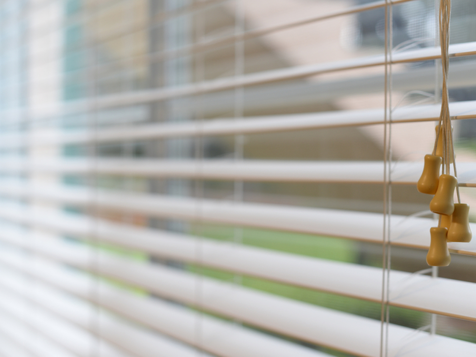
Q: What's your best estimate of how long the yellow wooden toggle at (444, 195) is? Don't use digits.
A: One inch.
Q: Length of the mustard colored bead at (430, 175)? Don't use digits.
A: One inch.
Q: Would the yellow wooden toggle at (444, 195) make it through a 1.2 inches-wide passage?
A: Yes.
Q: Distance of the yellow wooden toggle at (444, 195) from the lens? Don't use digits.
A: Fifteen inches.
